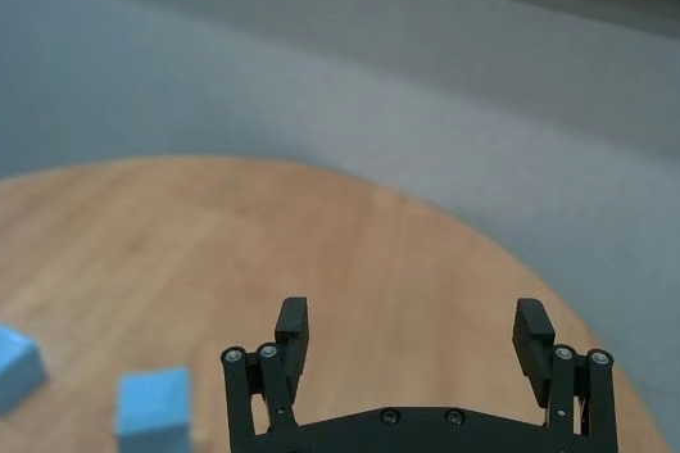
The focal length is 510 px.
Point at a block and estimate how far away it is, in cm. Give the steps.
Pixel: (7, 368)
Endpoints: (7, 326), (7, 413)
Size in the image = 413 − 326 = 87 px
Real size ≈ 4.6 cm
Distance = focal length × real size / size in the image = 510 × 4.6 / 87 = 27.0 cm
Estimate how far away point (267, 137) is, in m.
0.573
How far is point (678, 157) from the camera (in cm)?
40.4
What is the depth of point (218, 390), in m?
0.301
